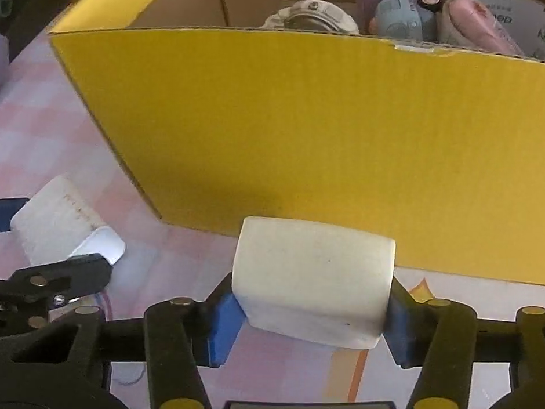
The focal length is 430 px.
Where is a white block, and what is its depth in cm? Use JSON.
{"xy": [304, 279], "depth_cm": 12.1}
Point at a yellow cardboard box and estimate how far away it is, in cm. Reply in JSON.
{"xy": [497, 167], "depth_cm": 11.6}
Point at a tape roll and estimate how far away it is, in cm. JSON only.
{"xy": [540, 31], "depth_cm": 22.0}
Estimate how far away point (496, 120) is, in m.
0.102
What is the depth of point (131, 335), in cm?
8.4
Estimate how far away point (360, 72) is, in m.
0.102
